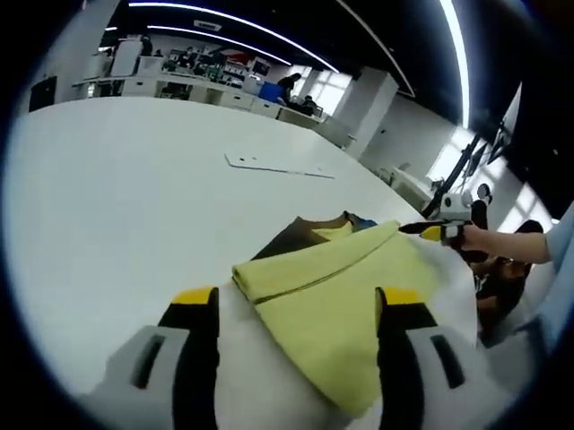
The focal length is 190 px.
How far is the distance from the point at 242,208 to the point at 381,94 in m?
4.51

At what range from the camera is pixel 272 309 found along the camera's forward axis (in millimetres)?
139

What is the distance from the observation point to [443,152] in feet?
10.93

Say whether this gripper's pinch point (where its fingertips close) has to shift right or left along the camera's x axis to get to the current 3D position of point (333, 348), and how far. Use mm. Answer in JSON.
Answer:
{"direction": "right", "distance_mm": 35}

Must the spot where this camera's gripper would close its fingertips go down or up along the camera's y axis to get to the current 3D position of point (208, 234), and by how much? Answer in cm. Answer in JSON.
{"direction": "up", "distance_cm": 2.5}

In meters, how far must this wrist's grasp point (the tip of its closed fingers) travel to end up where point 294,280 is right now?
0.05

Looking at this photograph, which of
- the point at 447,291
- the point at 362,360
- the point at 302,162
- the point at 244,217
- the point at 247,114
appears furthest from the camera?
the point at 247,114

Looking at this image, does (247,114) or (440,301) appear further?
(247,114)

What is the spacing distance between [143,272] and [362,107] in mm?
4507

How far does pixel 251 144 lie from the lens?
1.448 feet

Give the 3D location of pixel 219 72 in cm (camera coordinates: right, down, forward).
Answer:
(-226.4, -413.2, 418.2)

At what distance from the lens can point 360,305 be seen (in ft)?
0.59

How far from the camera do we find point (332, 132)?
2.78m

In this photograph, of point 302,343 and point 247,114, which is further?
point 247,114

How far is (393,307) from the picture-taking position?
0.263 feet

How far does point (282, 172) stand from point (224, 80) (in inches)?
240.14

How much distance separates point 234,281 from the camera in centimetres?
15.5

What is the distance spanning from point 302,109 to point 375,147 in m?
2.82

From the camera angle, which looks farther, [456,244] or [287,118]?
[287,118]

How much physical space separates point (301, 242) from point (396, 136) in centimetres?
509.4

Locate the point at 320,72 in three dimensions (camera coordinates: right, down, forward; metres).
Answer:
(0.855, -4.634, 5.051)

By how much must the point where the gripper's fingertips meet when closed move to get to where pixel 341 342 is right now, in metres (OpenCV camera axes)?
(0.043, 0.066, 0.008)

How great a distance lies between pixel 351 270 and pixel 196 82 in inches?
97.75

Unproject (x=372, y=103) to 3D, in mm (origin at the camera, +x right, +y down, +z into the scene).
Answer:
(1699, -2343, 3409)

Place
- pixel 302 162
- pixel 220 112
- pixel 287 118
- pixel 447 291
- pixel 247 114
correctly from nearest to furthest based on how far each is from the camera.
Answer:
pixel 447 291 → pixel 302 162 → pixel 220 112 → pixel 247 114 → pixel 287 118

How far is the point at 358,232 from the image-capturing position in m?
0.30

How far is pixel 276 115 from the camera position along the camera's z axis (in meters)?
2.24
